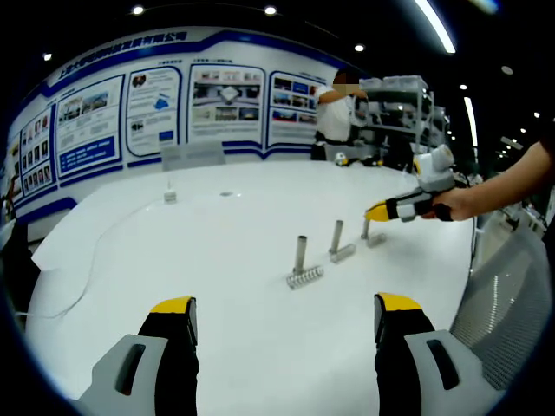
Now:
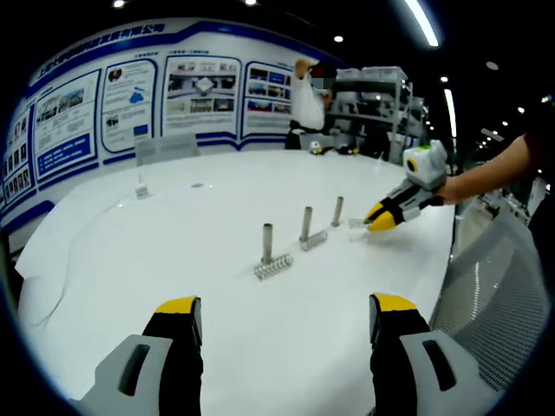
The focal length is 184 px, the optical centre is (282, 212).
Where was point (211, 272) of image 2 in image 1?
[242, 280]
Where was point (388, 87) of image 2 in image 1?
[410, 96]
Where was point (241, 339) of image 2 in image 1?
[272, 346]
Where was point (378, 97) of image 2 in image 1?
[400, 107]
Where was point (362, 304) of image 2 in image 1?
hidden
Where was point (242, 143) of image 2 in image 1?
[267, 152]
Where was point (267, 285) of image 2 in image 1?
[298, 295]
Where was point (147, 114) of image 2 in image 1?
[173, 121]
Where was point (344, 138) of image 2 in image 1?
[368, 149]
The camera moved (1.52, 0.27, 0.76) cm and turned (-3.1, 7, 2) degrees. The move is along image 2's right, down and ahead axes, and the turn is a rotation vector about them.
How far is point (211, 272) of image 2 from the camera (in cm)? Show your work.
Same point in image 1: (242, 280)
Lens distortion: too large to triangulate
Depth by eye: about 21.8 cm
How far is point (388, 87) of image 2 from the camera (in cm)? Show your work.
Same point in image 1: (410, 96)
Lens distortion: too large to triangulate
Depth by eye: about 174.6 cm
